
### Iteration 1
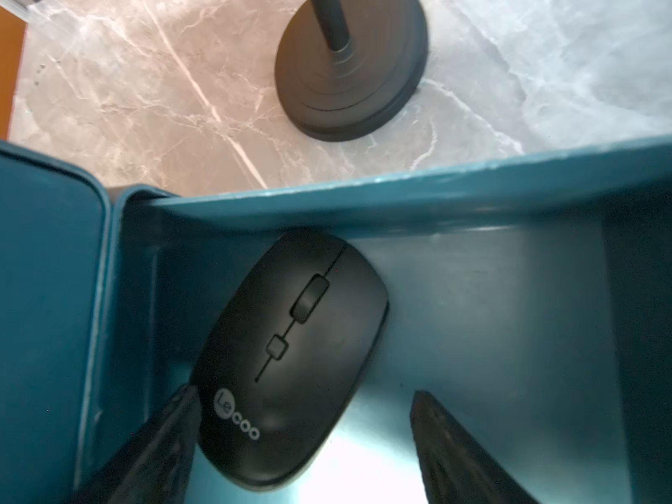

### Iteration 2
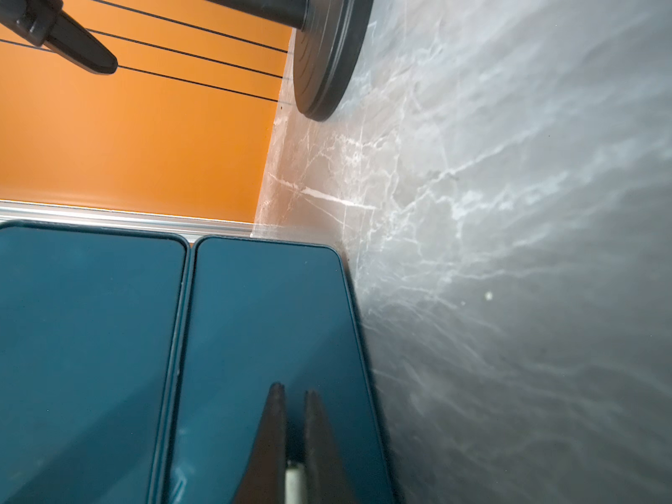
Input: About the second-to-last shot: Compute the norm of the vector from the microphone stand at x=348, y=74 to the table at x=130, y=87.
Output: They're about 10.2 in apart.
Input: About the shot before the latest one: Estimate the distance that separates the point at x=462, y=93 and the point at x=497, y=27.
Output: It's about 1.7 in.
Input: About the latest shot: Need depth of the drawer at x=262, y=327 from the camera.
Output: It's 4.5 in away.
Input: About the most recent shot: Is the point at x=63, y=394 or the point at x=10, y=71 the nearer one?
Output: It's the point at x=63, y=394.
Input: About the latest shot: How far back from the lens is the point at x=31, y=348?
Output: The camera is 3.2 in from the point at x=31, y=348.
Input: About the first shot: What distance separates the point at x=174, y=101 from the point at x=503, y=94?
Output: Around 11.1 in.
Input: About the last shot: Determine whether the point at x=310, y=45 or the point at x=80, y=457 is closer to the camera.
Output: The point at x=80, y=457 is closer to the camera.
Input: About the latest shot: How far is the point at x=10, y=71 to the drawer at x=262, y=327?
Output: Looks like 21.7 in.
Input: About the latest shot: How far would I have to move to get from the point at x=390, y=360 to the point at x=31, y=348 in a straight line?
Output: ~4.8 in
